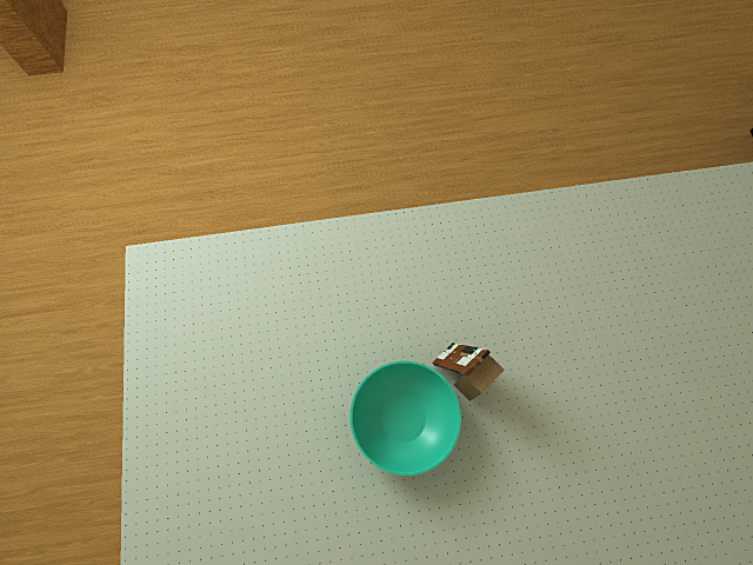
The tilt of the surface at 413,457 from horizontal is 36 deg.
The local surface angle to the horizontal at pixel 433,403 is 30 deg.
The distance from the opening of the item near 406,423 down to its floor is 5.3 cm.
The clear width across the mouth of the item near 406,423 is 15.9 cm.
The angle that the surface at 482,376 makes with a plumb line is 90 deg.
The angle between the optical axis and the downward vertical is 20 deg.
